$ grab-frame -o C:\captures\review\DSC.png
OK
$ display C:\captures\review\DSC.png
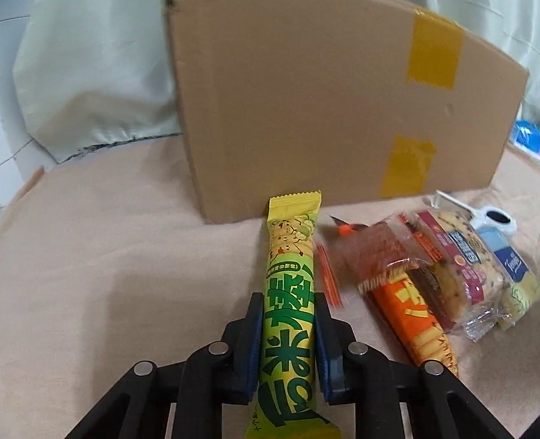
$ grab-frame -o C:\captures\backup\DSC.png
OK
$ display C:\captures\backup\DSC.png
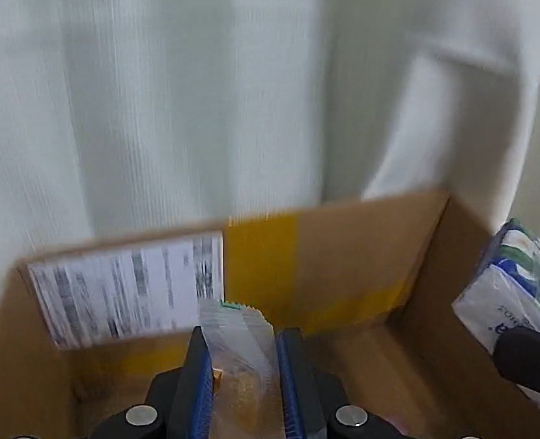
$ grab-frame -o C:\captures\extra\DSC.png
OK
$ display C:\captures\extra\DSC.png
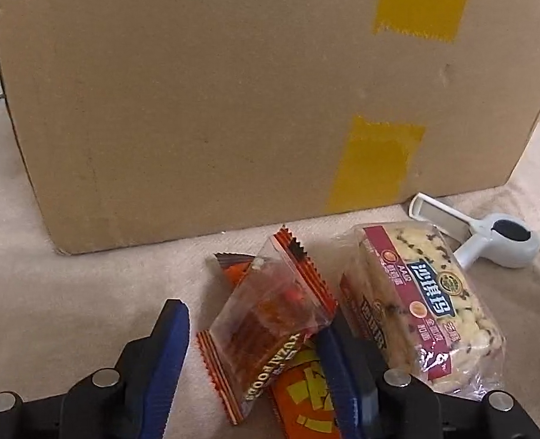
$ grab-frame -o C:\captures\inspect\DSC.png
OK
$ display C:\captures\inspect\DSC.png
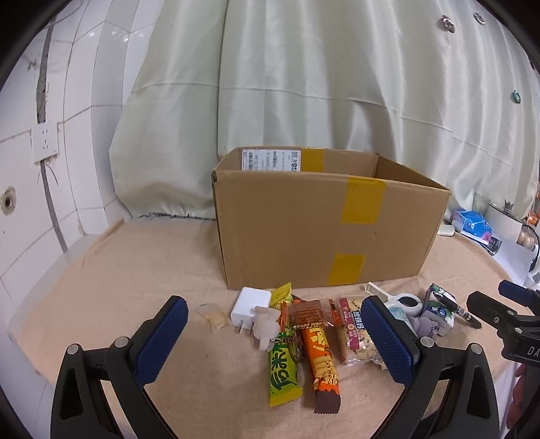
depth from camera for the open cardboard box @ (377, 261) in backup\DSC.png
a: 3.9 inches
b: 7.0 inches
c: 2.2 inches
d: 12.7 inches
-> d: 12.7 inches
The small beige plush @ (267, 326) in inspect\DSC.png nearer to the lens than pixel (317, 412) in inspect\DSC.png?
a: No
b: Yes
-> a: No
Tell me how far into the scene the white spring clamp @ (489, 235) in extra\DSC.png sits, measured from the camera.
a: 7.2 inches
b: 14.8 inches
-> a: 7.2 inches
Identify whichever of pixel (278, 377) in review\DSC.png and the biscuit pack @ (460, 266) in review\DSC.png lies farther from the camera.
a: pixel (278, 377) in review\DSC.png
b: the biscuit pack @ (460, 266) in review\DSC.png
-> b: the biscuit pack @ (460, 266) in review\DSC.png
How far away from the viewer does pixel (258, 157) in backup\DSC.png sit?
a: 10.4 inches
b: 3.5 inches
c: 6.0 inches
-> a: 10.4 inches
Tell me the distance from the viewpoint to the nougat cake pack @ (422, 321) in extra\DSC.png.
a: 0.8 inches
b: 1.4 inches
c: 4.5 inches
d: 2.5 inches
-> c: 4.5 inches
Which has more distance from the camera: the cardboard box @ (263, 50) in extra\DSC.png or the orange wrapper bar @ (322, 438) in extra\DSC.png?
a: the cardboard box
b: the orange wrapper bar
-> a: the cardboard box
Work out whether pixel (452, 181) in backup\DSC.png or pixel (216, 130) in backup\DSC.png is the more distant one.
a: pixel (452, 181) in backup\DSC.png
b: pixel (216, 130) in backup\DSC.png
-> a: pixel (452, 181) in backup\DSC.png
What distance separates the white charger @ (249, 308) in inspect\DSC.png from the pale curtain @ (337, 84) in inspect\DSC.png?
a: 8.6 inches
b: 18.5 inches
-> b: 18.5 inches
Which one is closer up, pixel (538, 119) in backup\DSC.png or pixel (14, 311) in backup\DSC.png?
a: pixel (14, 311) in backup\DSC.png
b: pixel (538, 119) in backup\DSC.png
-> a: pixel (14, 311) in backup\DSC.png
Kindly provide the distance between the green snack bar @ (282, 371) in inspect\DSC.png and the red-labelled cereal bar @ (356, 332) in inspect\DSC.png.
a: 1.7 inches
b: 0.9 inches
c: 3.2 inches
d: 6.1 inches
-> c: 3.2 inches
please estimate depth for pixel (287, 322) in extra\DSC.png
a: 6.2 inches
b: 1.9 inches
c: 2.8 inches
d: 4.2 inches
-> d: 4.2 inches
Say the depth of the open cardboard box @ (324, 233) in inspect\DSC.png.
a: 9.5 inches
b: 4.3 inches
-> a: 9.5 inches
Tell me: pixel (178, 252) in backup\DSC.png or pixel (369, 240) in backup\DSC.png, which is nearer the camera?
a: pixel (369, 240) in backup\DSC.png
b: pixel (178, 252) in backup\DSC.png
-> b: pixel (178, 252) in backup\DSC.png
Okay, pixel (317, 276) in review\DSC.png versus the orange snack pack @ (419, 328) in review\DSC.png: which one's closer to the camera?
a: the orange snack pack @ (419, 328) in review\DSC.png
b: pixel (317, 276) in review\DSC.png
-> a: the orange snack pack @ (419, 328) in review\DSC.png
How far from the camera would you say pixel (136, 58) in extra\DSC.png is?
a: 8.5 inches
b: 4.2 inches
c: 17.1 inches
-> b: 4.2 inches
